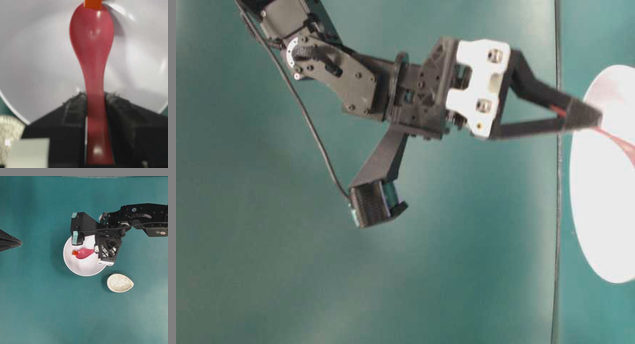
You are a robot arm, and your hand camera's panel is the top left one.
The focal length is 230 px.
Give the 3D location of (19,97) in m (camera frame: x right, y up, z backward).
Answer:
(-0.057, -0.012, -0.198)

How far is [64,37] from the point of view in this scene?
8.72 inches

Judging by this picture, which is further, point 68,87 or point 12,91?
point 68,87

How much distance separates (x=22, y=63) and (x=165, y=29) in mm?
126

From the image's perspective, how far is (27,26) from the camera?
0.206 meters

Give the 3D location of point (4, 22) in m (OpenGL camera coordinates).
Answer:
(-0.066, 0.052, -0.188)

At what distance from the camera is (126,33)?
0.692ft

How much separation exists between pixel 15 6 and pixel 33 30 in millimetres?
28

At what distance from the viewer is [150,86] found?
0.617 ft

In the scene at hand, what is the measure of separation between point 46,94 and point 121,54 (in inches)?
3.17

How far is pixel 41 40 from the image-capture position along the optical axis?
0.716ft

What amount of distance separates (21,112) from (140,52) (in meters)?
0.117

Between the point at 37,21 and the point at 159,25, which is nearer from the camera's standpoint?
the point at 159,25

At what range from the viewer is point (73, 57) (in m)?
0.227

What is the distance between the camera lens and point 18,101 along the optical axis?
19.6 centimetres

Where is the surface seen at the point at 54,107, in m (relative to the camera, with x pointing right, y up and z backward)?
(-0.027, -0.021, -0.210)

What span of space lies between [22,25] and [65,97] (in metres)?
0.078

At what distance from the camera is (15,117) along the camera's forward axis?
0.265 metres

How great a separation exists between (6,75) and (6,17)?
0.048 m

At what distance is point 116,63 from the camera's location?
22.0 cm

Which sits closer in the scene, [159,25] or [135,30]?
[159,25]
